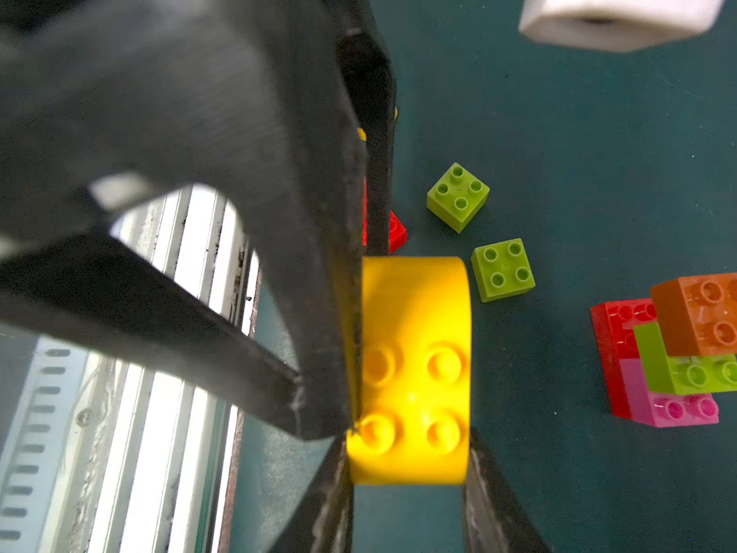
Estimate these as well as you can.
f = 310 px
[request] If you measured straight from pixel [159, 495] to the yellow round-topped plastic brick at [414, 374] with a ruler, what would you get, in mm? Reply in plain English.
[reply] ~220 mm
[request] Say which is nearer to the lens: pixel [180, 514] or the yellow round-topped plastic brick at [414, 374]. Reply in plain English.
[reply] That would be the yellow round-topped plastic brick at [414, 374].
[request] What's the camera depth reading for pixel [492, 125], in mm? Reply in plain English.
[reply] About 249 mm from the camera.
